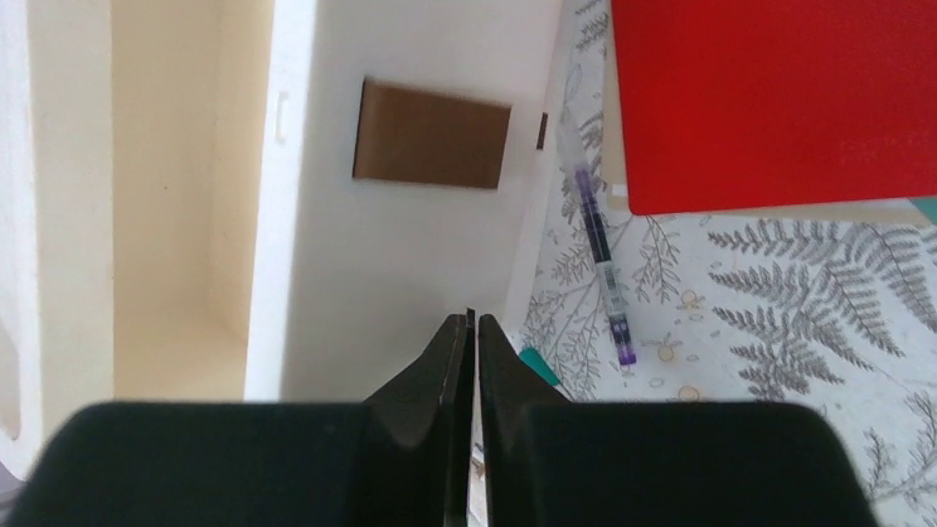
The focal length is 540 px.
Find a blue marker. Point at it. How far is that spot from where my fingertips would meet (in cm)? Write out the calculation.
Where the fingertips would meet: at (473, 319), depth: about 14.9 cm
Blue marker: at (573, 155), depth: about 31.7 cm
Ahead = object depth - fingertip depth = 31.7 - 14.9 = 16.8 cm
Right of the fingertips: about 5.6 cm
Down from the fingertips: about -7.4 cm
Distance = sqrt(ahead^2 + right^2 + down^2) = sqrt(16.8^2 + 5.6^2 + (-7.4)^2) = 19.2 cm
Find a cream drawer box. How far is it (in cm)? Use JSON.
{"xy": [179, 264], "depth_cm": 23.6}
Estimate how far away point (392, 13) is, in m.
0.10
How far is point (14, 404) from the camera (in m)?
0.19
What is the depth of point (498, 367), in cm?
10.0
